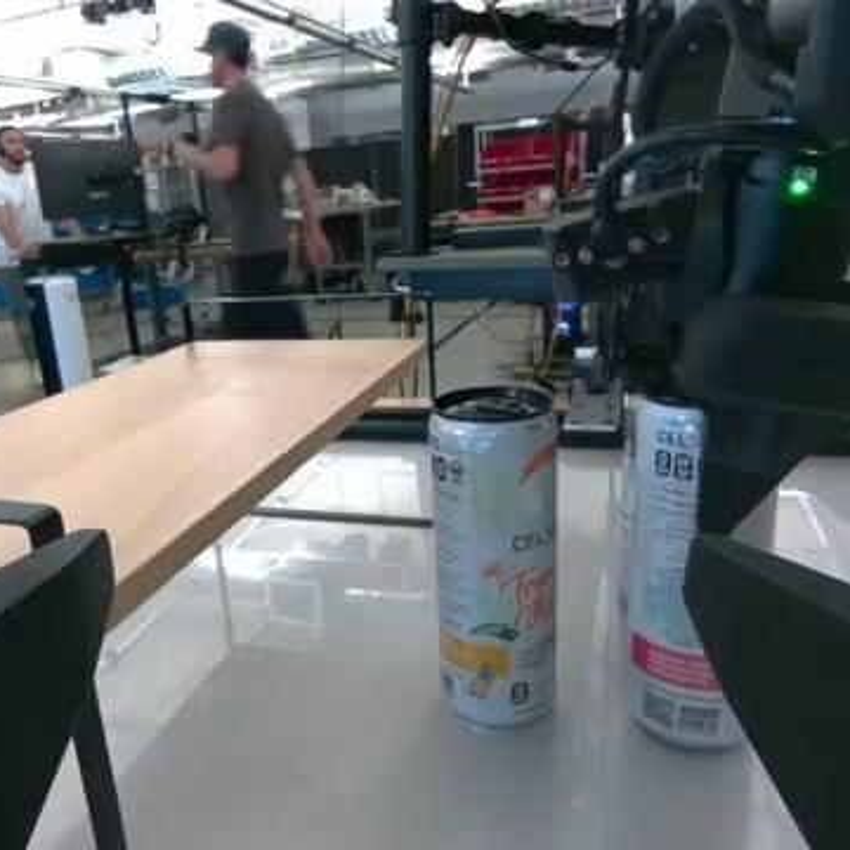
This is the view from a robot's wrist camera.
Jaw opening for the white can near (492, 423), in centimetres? approx. 5.3 centimetres
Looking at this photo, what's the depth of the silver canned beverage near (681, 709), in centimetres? approx. 33.7 centimetres
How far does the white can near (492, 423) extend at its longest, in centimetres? approx. 16.4 centimetres
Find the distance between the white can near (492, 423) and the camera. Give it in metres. approx. 0.325 metres
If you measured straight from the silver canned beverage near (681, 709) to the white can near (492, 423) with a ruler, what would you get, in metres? approx. 0.154 metres
